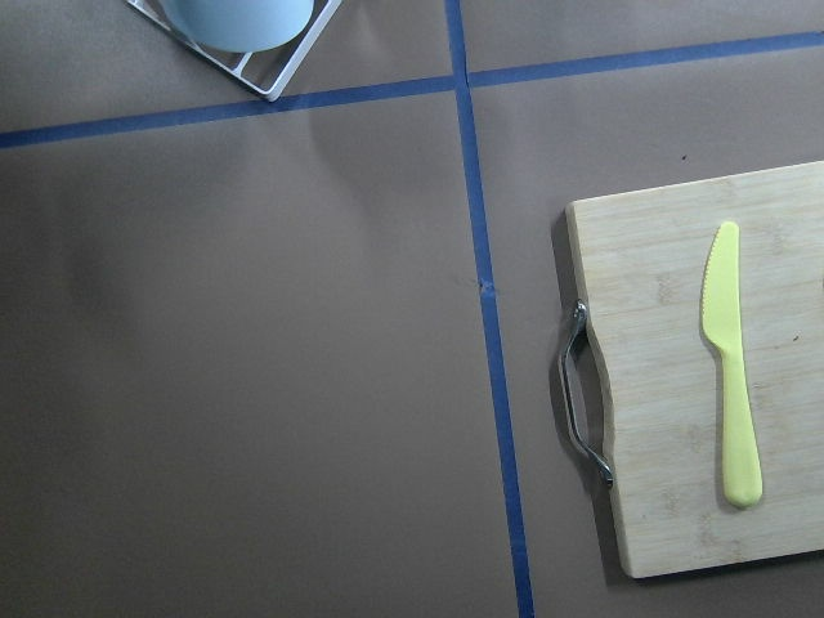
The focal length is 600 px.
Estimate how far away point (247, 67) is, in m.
0.390
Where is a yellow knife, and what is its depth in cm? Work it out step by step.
Location: (728, 374)
Edges: (716, 231), (741, 507)
Span in pixels = sqrt((741 - 716)^2 + (507 - 231)^2) = 277 px
Real span: about 17.0 cm
Depth = focal length * real span / span in pixels = 600 * 17.0 / 277 = 36.8 cm
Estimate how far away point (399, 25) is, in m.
0.392
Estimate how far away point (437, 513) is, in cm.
38.4
